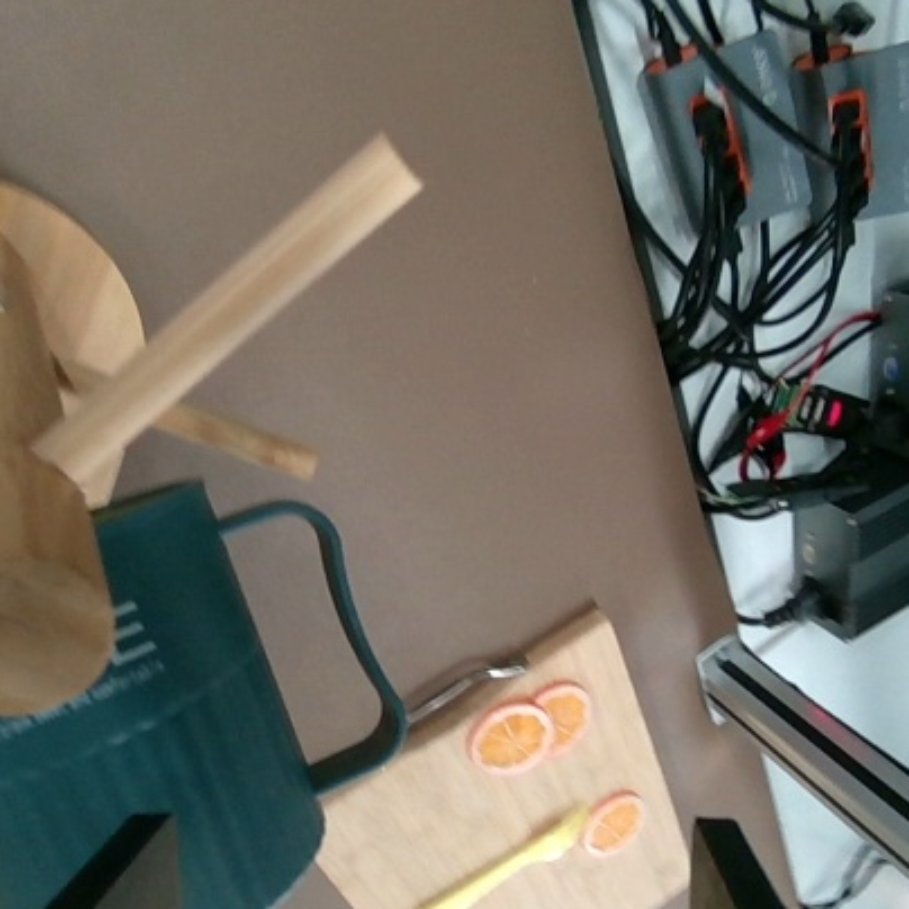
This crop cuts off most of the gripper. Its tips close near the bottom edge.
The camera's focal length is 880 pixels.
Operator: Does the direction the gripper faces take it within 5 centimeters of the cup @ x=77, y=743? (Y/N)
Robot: N
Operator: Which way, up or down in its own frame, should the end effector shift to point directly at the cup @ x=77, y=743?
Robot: up
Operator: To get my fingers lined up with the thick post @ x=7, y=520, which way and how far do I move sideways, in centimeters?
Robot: left: 5.9 centimeters
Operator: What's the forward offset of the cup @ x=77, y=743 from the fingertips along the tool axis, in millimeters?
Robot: ~11 millimeters
